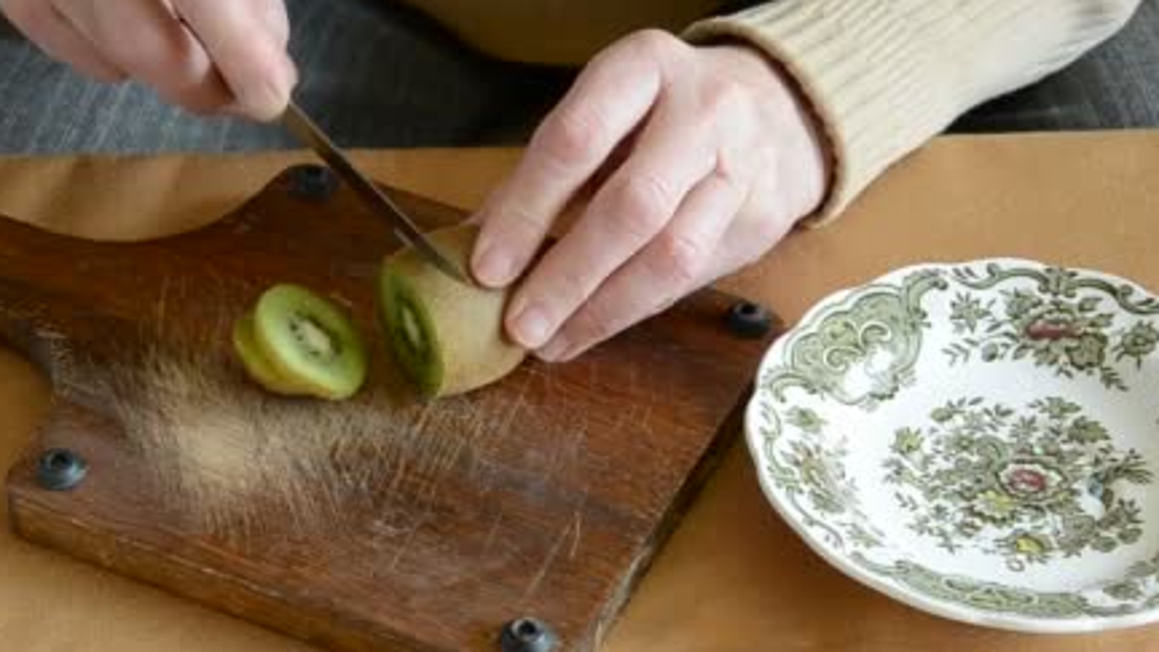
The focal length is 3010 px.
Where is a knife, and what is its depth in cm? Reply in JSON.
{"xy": [366, 189], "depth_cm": 94.7}
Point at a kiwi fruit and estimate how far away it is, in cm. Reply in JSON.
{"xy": [444, 320], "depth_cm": 91.6}
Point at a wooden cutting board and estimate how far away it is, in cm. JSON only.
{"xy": [312, 478], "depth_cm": 91.1}
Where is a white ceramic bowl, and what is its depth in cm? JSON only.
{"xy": [1026, 446], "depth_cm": 93.3}
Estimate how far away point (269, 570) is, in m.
0.88
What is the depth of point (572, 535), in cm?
89.7
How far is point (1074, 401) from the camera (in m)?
0.95
